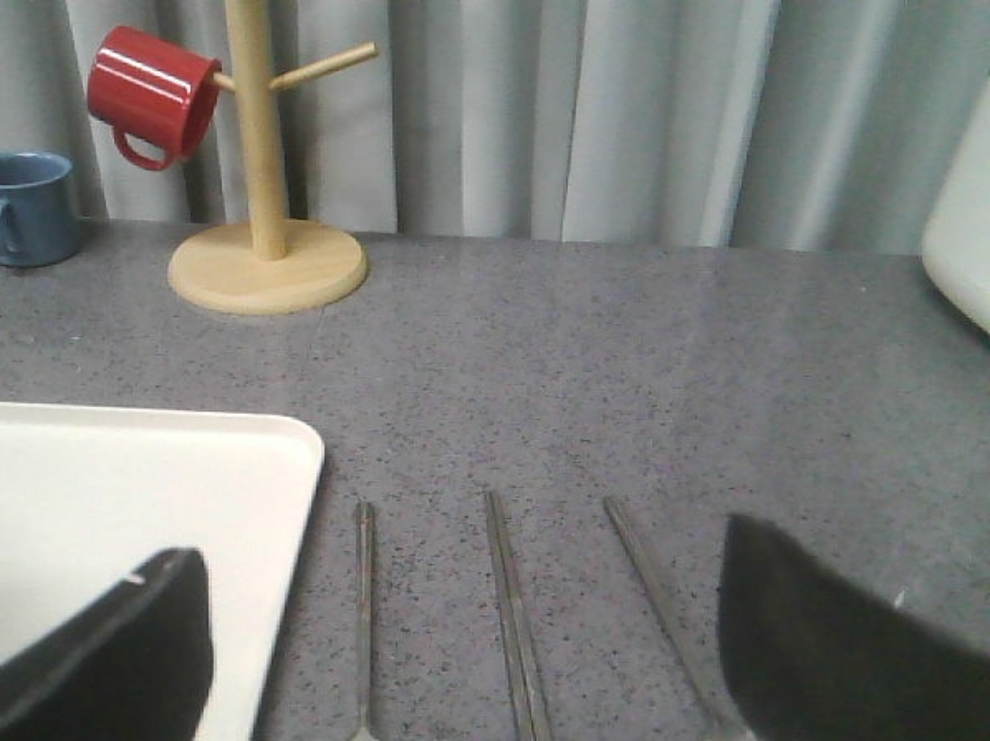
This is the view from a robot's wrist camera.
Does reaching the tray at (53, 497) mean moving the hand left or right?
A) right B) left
B) left
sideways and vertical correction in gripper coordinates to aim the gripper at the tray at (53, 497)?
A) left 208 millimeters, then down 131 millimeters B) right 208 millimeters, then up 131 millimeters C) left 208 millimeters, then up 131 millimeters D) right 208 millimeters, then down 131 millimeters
A) left 208 millimeters, then down 131 millimeters
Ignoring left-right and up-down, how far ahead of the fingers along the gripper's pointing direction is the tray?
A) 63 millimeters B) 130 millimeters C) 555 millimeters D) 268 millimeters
D) 268 millimeters
